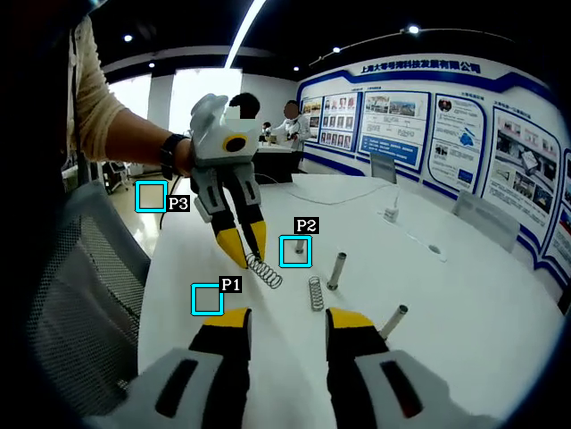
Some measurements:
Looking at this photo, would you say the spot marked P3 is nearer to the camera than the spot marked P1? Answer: no
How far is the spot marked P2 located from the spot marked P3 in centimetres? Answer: approximately 311 centimetres
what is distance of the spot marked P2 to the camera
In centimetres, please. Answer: approximately 33 centimetres
